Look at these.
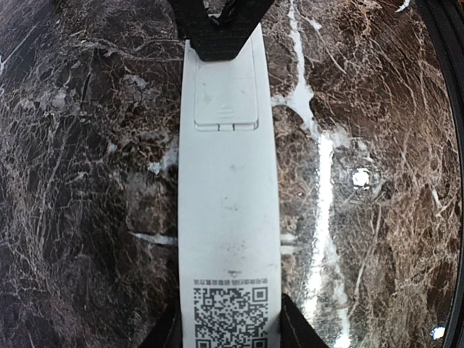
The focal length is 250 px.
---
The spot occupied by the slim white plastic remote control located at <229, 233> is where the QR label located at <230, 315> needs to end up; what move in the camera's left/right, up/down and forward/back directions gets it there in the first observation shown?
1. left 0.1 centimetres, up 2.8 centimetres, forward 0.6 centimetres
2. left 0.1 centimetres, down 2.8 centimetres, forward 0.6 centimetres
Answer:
1
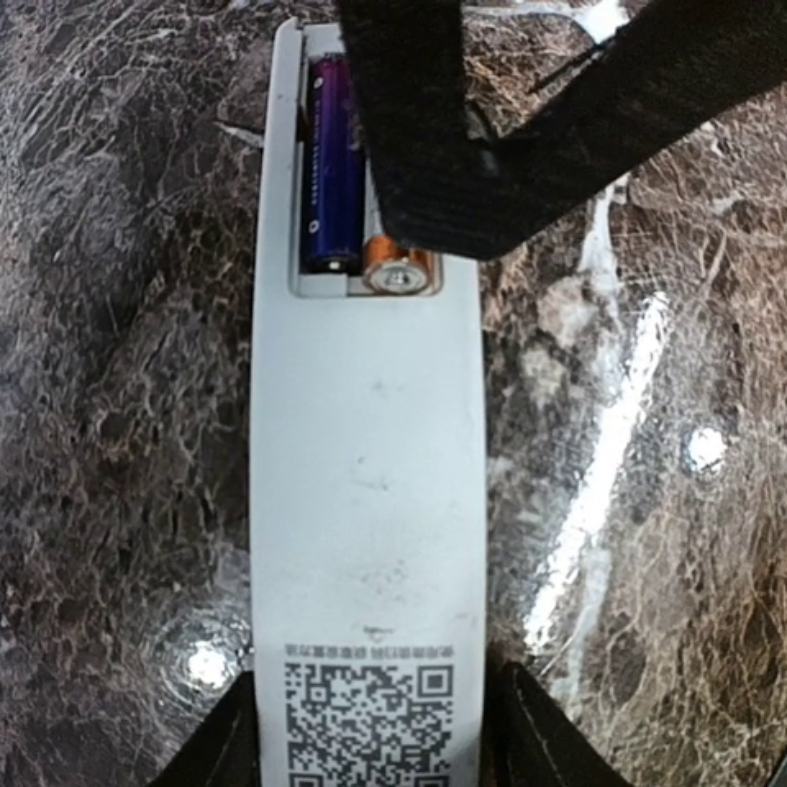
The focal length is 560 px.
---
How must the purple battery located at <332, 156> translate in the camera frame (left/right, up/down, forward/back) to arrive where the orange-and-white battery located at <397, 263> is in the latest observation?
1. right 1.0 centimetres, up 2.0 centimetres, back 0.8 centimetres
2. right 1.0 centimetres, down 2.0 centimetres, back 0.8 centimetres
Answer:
2
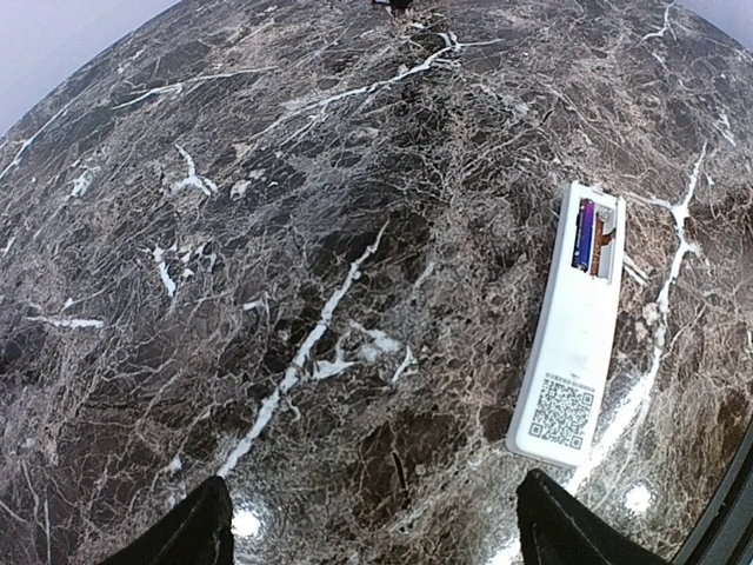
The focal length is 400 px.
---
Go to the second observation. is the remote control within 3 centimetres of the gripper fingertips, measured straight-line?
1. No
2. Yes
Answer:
1
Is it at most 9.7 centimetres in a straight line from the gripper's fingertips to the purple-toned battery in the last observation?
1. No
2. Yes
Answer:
1
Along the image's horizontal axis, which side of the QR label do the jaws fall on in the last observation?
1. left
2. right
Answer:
1
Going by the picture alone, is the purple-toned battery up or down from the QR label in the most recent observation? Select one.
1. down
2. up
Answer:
2
